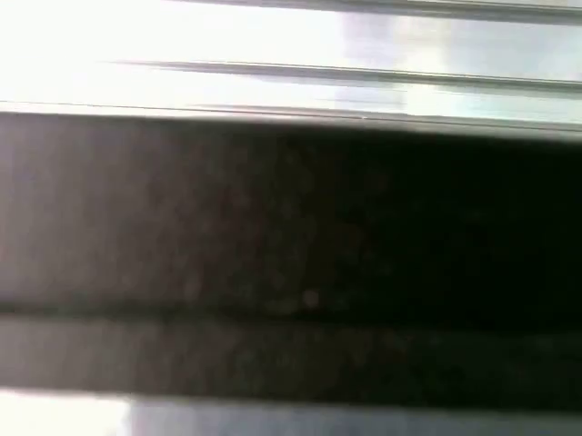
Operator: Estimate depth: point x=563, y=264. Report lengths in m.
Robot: 0.190 m.
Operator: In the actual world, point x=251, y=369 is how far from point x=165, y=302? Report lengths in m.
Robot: 0.056 m.
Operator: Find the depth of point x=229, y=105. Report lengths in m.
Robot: 0.192 m.
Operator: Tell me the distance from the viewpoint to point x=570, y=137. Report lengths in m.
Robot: 0.192 m.
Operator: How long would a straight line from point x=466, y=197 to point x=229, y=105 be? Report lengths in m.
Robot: 0.134 m.
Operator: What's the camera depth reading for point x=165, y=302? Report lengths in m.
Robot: 0.186 m.
